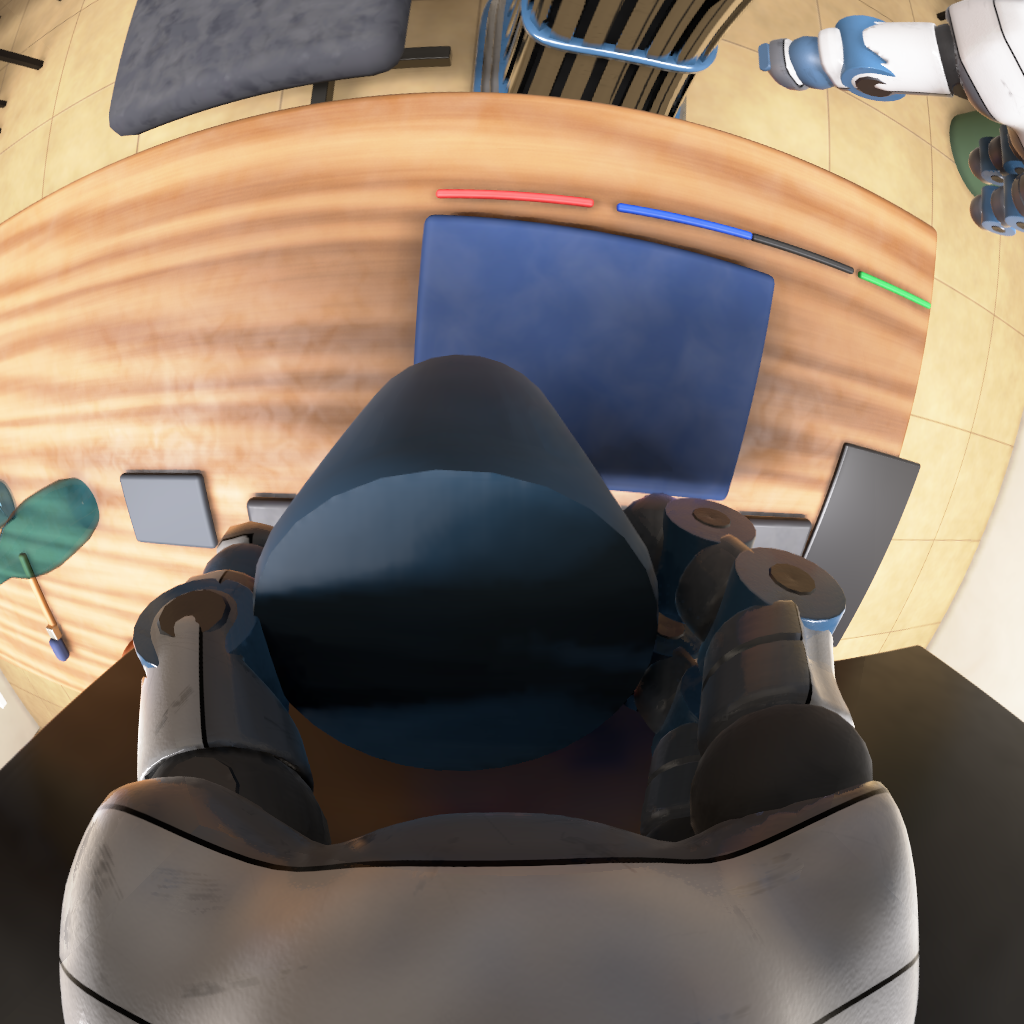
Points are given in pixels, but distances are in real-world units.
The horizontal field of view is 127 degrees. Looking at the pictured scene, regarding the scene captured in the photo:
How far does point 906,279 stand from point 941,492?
1645 mm

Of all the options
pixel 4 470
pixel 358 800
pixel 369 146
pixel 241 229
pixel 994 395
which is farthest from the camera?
pixel 994 395

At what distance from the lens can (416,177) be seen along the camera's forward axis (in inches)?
12.17

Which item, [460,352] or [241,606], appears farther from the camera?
[460,352]

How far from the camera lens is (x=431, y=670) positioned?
0.081m

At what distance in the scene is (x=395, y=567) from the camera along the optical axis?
0.230 ft

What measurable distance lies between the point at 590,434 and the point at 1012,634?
2461 mm

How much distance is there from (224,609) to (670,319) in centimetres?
36.6

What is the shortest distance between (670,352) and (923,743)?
0.337 metres

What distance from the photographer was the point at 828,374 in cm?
39.1

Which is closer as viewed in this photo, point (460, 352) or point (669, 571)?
point (669, 571)

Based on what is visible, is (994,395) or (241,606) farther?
(994,395)

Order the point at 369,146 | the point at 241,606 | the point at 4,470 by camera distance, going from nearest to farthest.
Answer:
the point at 241,606
the point at 369,146
the point at 4,470

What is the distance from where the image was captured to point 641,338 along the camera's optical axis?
34.5 centimetres

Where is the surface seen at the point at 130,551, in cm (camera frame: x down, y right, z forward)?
(5.1, -49.5, 45.6)

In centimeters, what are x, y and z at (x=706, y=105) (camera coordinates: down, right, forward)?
(-104.5, 50.0, 78.8)

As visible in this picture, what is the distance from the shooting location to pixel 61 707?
5.954 feet

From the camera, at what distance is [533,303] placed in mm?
332

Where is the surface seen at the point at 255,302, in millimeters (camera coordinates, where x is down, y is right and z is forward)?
(-191, -233, 347)

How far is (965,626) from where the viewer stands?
1.484 m

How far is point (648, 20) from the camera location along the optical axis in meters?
0.333

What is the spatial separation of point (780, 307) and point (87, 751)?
23.72 inches

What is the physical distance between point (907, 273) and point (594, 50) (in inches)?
20.47
